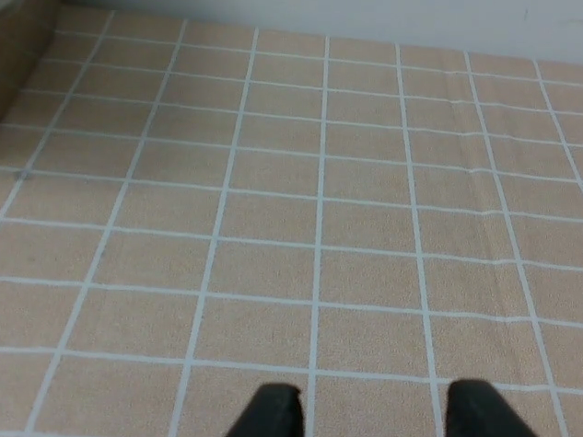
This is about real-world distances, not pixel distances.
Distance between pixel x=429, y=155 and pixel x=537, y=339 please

14.7 cm

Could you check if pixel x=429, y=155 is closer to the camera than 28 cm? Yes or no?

No

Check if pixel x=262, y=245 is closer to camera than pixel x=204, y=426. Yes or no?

No

